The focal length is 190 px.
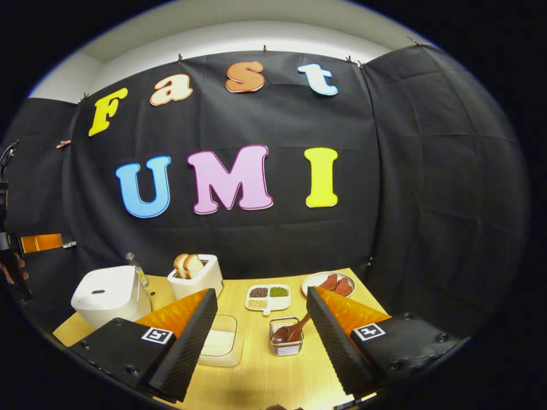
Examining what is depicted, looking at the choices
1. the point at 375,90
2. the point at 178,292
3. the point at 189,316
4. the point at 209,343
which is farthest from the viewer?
the point at 375,90

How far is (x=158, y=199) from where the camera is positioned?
0.732 meters

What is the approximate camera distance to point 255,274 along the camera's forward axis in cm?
83.4

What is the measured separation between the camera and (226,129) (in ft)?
2.413

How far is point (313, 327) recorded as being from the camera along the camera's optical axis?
1.325ft

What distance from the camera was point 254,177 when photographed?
0.776 metres

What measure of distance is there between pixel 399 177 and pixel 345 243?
1.541 ft

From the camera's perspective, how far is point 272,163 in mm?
780

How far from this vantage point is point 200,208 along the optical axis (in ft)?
2.519

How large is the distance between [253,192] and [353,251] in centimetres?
62.0

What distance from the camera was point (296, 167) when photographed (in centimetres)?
79.4

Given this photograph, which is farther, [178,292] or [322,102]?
[322,102]

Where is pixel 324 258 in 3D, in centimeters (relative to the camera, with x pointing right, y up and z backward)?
(26.0, -30.0, -85.9)

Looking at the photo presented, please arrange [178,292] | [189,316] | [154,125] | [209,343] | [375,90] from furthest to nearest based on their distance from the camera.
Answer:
[375,90] → [154,125] → [178,292] → [209,343] → [189,316]

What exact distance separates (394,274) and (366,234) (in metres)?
0.298

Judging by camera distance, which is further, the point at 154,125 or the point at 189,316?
the point at 154,125

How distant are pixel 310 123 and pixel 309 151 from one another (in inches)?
6.34

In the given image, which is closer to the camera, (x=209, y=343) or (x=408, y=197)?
(x=209, y=343)

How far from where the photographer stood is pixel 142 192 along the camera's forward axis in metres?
0.714

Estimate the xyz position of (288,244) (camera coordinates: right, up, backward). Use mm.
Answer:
(72, -204, -828)

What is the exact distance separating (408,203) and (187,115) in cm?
113.9

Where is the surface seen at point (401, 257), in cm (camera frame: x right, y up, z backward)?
(63.8, -28.2, -70.5)

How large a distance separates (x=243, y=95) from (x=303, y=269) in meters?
1.011
